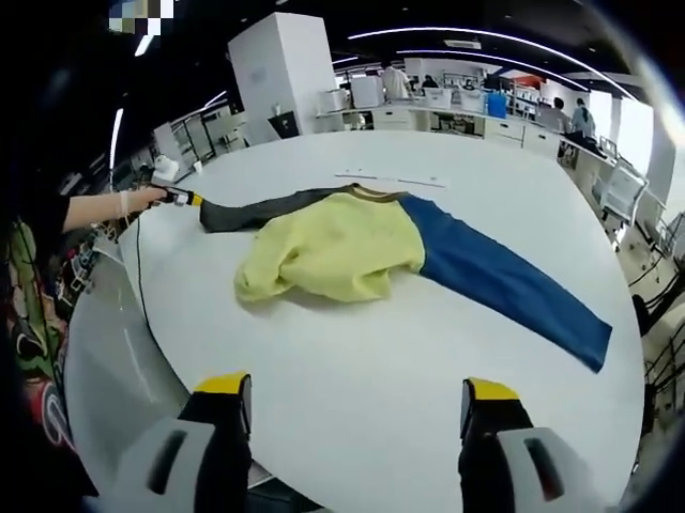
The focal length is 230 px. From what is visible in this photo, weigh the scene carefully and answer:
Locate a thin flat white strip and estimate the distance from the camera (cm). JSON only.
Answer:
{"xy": [392, 179], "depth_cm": 50.0}

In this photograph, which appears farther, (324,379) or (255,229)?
(255,229)

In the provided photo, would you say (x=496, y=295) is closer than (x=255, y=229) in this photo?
Yes

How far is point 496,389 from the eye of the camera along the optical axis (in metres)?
0.079

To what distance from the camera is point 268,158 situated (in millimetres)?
886

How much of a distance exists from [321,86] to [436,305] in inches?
134.10

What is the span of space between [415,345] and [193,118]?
6436mm

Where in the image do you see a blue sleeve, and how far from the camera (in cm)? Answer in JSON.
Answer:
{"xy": [515, 288], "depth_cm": 23.2}

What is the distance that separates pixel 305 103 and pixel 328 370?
3122 millimetres

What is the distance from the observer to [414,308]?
250 millimetres

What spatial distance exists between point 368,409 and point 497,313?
0.579 ft

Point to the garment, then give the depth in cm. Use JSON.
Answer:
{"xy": [354, 250], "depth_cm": 27.7}

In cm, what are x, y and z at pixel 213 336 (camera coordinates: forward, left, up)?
(26.1, 19.3, -8.5)

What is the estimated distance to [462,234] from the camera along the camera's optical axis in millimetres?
317

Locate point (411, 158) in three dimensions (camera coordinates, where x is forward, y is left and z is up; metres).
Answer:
(0.592, -0.171, 0.344)

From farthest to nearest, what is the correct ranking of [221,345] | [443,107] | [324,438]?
[443,107] > [221,345] > [324,438]

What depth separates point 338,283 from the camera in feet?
0.806

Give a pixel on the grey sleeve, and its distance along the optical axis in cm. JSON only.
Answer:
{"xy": [258, 211], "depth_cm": 49.5}

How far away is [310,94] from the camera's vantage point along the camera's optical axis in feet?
7.366

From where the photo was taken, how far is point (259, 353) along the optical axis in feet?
0.776

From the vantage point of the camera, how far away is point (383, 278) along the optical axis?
0.835 feet
